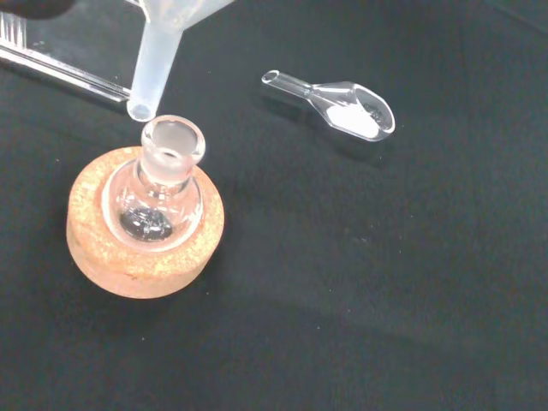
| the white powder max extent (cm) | 4 |
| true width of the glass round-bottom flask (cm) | 4 |
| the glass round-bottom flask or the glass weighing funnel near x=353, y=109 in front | glass round-bottom flask |
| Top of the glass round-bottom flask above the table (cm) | 8 |
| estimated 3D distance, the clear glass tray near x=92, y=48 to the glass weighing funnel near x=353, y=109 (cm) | 18 |
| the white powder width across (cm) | 2 |
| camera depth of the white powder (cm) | 39 |
